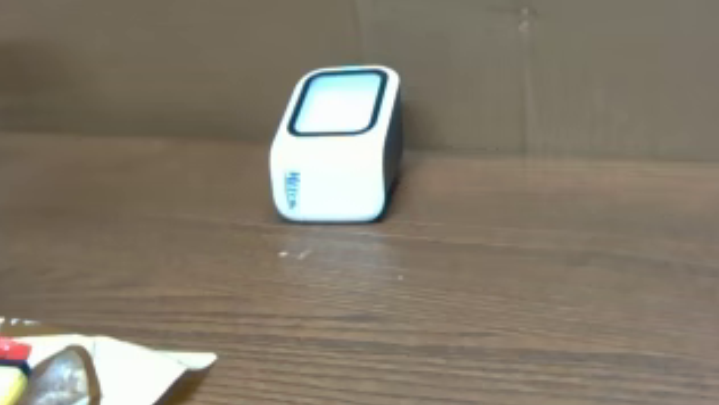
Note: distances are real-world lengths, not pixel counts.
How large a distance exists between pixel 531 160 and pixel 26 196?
47.2cm

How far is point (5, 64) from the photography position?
88.9 cm

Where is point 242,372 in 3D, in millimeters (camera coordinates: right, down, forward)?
(-66, 96, 420)

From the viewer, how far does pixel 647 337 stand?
40.0 centimetres

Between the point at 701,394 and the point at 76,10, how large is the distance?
714 mm

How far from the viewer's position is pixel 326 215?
0.563m

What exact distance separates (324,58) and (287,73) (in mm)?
46

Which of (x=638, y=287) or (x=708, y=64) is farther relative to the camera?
(x=708, y=64)

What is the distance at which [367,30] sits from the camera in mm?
651

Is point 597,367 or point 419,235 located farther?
point 419,235

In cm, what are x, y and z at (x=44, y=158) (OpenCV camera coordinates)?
(-33.9, -4.8, 79.6)

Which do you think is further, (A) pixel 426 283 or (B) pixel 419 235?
(B) pixel 419 235

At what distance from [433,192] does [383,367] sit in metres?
0.217

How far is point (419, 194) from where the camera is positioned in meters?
0.594

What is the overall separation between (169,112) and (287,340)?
43.2 centimetres

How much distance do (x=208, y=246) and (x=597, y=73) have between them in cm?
33.5

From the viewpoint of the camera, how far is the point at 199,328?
0.467 metres

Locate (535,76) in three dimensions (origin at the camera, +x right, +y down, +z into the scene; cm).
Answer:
(14.6, -10.5, 60.6)

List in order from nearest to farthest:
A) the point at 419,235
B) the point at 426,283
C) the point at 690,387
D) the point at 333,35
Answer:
1. the point at 690,387
2. the point at 426,283
3. the point at 419,235
4. the point at 333,35

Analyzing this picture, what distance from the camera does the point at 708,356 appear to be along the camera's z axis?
381mm

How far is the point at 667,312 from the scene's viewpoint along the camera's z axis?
1.372 feet

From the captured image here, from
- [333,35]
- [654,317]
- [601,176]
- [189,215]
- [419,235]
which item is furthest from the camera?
[333,35]

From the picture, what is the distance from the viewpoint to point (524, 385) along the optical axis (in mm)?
380
